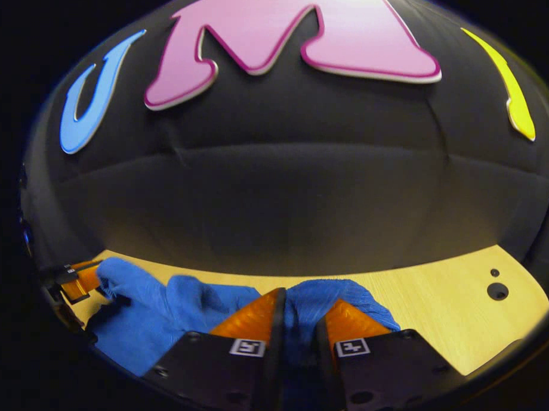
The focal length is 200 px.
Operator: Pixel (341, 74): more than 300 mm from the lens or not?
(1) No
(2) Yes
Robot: (1) No
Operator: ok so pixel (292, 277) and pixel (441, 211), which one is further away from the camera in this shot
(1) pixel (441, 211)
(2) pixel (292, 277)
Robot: (2) pixel (292, 277)
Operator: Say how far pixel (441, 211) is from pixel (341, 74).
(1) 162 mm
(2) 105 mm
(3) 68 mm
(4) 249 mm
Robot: (4) 249 mm
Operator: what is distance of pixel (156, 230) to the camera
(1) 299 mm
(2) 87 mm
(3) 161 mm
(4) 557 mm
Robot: (1) 299 mm
